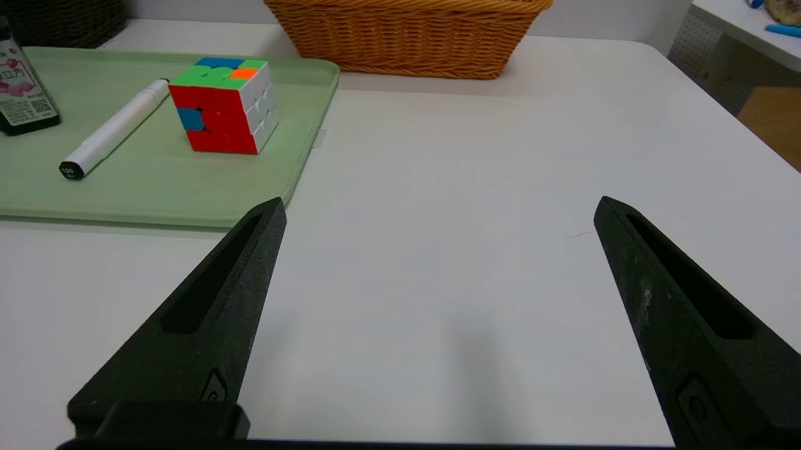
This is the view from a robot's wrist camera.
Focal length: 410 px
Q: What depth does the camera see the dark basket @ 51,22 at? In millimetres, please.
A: 436 millimetres.
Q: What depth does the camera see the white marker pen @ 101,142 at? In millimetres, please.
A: 310 millimetres.
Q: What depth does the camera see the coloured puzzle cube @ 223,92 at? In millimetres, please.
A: 287 millimetres.
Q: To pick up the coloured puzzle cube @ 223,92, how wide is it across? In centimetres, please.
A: Roughly 7.6 centimetres.
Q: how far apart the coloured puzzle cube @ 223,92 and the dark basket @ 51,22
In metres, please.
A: About 0.319 metres, straight-line.
